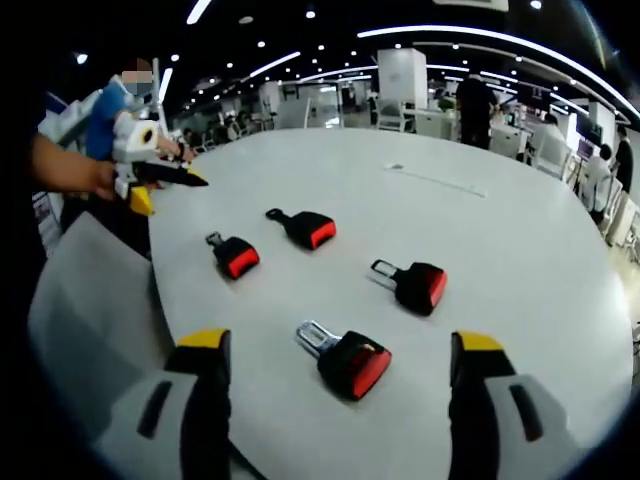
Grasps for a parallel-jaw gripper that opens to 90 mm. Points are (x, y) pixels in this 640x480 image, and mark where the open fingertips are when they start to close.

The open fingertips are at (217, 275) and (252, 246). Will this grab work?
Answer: Yes

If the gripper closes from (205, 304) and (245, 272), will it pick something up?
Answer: No

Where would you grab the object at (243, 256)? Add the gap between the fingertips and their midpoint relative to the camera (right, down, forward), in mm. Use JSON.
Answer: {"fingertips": [[212, 262], [264, 255]], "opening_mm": 87, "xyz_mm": [-136, 23, 285]}

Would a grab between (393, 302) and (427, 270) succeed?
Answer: Yes

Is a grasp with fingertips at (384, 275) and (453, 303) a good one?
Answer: No

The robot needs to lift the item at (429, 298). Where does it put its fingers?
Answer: [[384, 293], [452, 287]]

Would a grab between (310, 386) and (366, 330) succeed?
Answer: Yes

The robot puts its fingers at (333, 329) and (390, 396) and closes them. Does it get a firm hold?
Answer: Yes

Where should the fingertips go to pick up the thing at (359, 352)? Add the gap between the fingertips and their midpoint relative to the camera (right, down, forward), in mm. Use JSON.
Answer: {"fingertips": [[321, 344], [387, 388]], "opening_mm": 72, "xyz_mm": [19, 105, 157]}

